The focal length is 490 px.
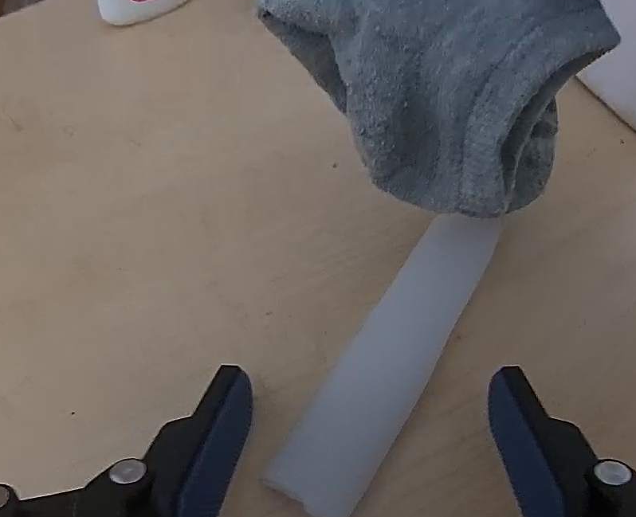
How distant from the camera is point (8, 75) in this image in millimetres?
230

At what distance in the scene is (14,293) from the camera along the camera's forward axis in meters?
0.145

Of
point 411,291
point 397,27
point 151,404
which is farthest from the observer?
point 411,291

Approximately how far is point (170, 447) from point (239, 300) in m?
0.065

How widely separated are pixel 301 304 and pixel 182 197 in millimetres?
62

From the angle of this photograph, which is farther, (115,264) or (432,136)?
(115,264)

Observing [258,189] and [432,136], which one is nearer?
[432,136]

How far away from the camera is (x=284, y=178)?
17.7 centimetres

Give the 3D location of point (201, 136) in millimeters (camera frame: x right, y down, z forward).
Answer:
(-48, -49, 192)

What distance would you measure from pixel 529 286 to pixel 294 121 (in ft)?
0.373

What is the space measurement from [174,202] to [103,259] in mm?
33

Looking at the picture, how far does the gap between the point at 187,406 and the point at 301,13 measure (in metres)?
0.104

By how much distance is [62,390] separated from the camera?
12.7 centimetres

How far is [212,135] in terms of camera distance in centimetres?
19.2

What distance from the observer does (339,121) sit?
199 mm

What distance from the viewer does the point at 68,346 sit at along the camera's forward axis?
13.5 centimetres

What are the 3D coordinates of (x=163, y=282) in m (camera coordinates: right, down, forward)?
(-0.049, 0.008, 0.150)

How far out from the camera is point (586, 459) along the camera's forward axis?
75 mm

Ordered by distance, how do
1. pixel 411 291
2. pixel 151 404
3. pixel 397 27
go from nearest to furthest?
1. pixel 397 27
2. pixel 151 404
3. pixel 411 291

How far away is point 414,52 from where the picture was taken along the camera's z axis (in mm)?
104

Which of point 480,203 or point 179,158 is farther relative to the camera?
point 179,158

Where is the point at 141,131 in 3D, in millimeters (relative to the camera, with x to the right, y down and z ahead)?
(-76, -53, 195)

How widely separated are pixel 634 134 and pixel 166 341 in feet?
0.763
